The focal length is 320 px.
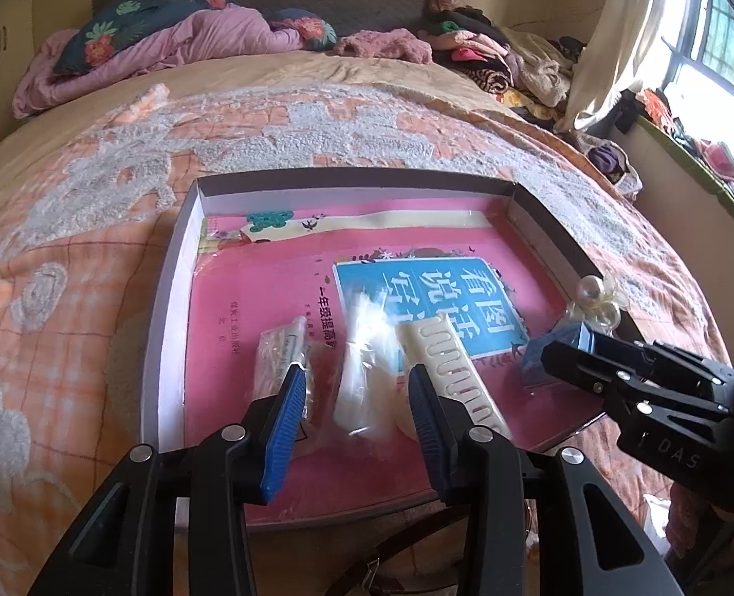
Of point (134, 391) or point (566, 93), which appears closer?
point (134, 391)

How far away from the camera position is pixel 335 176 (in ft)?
0.79

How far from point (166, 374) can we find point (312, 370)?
7.2cm

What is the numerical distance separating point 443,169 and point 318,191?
0.18m

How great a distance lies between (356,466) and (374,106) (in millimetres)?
552

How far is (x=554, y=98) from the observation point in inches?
45.35

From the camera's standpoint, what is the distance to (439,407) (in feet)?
0.29

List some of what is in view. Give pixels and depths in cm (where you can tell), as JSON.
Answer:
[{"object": "small packet", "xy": [278, 351], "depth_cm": 14.3}, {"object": "shallow grey tray", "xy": [355, 179], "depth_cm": 24.7}, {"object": "clear plastic bag", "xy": [364, 371]}, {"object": "brown strap", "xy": [386, 548], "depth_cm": 10.1}]

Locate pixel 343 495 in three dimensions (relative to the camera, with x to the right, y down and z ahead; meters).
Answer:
(-0.010, 0.088, 0.122)

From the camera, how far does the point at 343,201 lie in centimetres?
25.2

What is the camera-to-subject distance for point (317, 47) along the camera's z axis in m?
1.02

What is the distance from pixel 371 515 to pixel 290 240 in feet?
0.61

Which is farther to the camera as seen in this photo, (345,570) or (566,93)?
(566,93)

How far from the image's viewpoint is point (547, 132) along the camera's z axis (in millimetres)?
547

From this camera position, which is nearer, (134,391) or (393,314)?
(134,391)

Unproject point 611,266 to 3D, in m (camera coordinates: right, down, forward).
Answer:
(0.276, -0.035, 0.277)

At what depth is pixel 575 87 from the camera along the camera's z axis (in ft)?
3.58

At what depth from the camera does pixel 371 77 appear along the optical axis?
708mm
